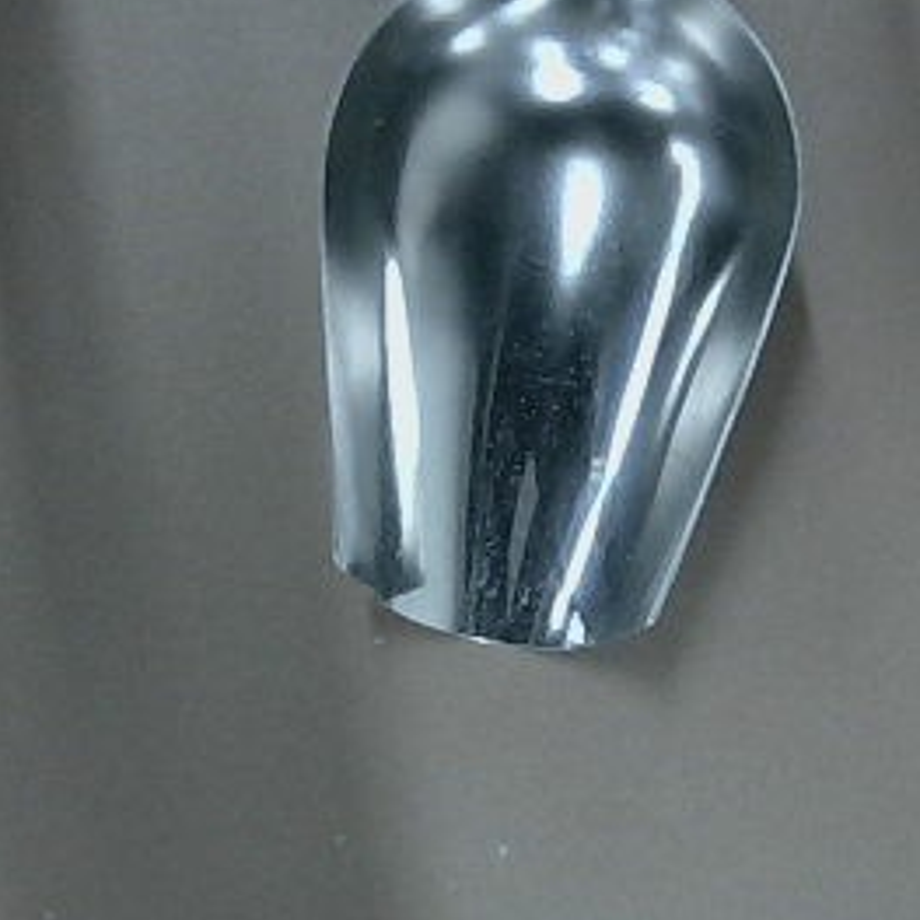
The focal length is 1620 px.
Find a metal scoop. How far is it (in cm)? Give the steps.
Pixel: (557, 369)
Edges: (330, 143), (795, 143)
Apparent size = 795 - 330 = 465 px
Real size: about 9.3 cm
Distance = focal length * real size / apparent size = 1620 * 9.3 / 465 = 32.4 cm
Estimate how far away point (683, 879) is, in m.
0.356
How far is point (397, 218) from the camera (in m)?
0.329
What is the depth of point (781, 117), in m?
0.320
